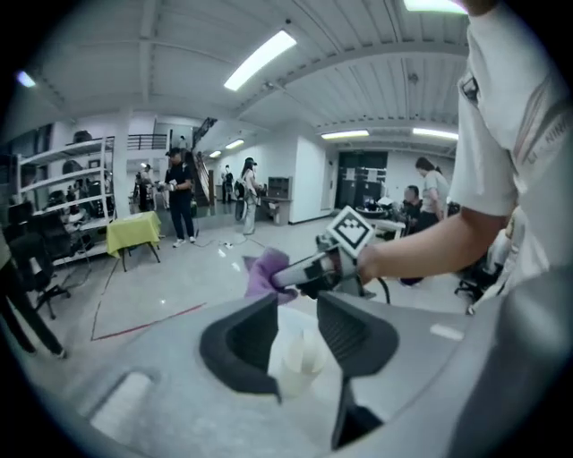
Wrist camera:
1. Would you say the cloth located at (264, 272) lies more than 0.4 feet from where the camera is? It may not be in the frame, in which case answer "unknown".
Yes
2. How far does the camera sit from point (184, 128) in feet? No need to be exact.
Roughly 15 feet.
